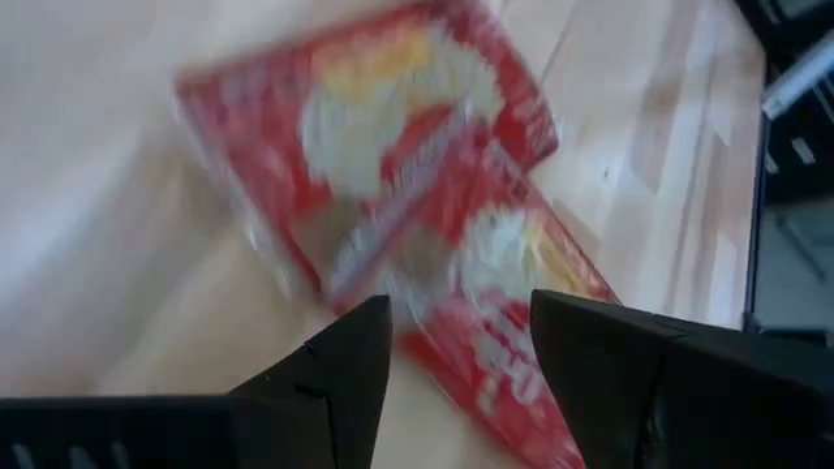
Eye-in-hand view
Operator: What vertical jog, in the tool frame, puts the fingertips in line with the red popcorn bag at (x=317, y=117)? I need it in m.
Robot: up by 0.044 m
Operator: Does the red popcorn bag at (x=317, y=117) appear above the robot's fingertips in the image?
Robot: yes
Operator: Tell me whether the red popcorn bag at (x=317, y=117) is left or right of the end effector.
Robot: left
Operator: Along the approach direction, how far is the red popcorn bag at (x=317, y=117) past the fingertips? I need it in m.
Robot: ~0.078 m
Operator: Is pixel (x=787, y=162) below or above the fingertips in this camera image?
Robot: above
